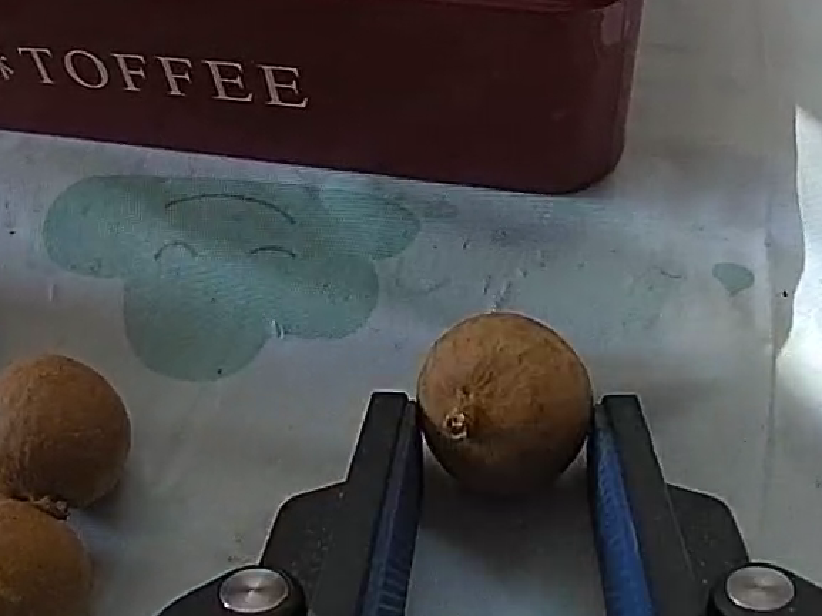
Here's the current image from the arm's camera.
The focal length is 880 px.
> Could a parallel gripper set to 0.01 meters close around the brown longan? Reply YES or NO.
NO
